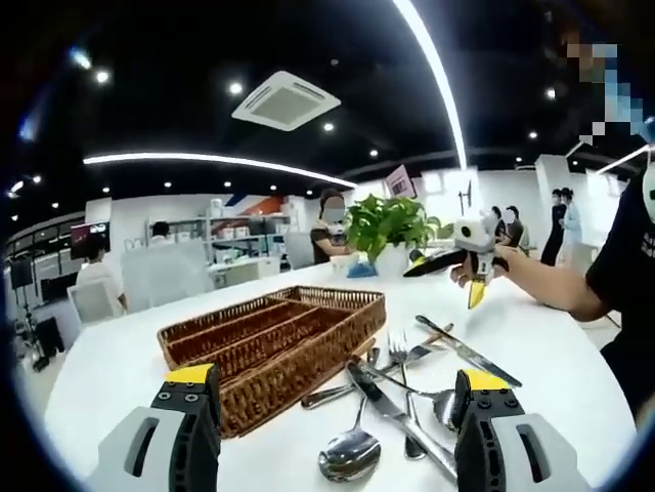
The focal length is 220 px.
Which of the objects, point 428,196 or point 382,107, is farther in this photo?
point 428,196

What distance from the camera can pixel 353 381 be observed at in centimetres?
21.2

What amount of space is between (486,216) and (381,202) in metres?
0.522

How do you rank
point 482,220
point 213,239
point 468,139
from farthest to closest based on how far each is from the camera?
point 213,239 → point 468,139 → point 482,220

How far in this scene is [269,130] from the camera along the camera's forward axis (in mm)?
2518

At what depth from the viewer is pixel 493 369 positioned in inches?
6.87

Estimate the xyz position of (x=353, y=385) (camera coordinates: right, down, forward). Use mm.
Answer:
(16, 130, 207)

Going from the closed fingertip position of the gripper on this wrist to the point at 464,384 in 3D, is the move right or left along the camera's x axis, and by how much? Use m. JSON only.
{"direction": "right", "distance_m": 0.061}

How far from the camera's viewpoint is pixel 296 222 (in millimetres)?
5103

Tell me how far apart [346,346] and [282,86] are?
2.258m

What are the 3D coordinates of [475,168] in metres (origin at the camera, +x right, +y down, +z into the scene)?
(2.953, -2.083, 3.647)

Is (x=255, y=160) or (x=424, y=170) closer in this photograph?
(x=255, y=160)

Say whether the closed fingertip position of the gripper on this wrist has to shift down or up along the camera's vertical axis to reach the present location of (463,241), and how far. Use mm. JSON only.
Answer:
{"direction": "up", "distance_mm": 95}

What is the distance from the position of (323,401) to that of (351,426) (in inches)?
1.79

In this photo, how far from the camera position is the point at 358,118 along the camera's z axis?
2.543 metres

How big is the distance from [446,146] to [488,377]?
452.8 centimetres

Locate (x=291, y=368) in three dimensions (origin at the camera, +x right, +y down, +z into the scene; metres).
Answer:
(-0.048, 0.105, 0.198)

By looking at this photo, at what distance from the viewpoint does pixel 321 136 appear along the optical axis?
298.1 centimetres

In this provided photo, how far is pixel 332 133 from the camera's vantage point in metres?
2.916

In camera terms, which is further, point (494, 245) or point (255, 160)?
point (255, 160)

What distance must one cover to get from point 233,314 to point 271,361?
0.580 feet

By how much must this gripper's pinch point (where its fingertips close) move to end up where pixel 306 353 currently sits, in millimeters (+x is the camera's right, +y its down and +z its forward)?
(-32, 44, 93)

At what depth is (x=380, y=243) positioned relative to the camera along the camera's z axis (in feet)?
2.417

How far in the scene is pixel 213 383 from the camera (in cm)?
8.1

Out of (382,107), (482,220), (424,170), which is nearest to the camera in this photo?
(482,220)

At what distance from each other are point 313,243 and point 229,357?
1.460 metres

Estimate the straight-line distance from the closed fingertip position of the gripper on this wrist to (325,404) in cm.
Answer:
10.8
